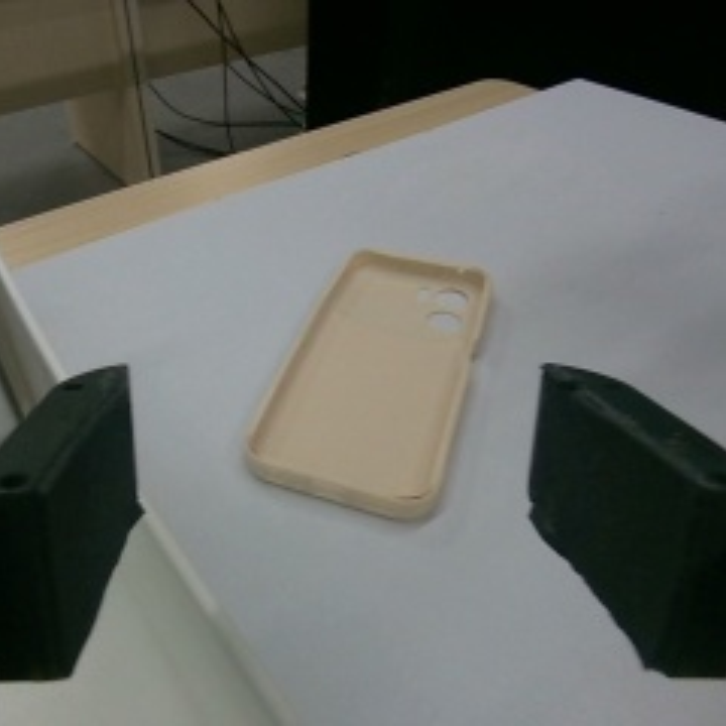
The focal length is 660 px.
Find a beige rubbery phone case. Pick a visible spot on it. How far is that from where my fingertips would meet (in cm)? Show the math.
Where the fingertips would meet: at (339, 406), depth ≈ 11.4 cm
Beige rubbery phone case: at (349, 443), depth ≈ 28.1 cm
Forward = object depth - fingertip depth = 28.1 - 11.4 = 16.7 cm
Right of the fingertips ≈ 1.8 cm
Down from the fingertips ≈ 2.7 cm
Straight-line distance = √(forward² + right² + down²) = √(16.7² + 1.8² + 2.7²) = 17.0 cm
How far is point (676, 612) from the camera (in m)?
0.072
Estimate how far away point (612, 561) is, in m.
0.083
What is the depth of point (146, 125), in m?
1.698
